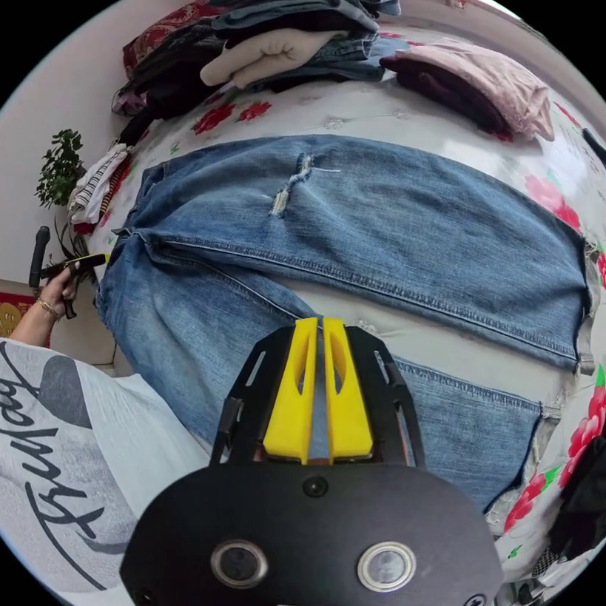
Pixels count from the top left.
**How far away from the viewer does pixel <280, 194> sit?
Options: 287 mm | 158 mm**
287 mm

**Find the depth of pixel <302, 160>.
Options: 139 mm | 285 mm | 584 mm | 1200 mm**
285 mm

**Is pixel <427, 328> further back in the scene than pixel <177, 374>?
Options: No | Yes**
No

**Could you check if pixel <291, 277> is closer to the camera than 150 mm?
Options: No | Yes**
No

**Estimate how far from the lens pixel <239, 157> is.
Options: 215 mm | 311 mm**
311 mm

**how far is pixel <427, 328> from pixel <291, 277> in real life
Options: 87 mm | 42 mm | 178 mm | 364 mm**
178 mm

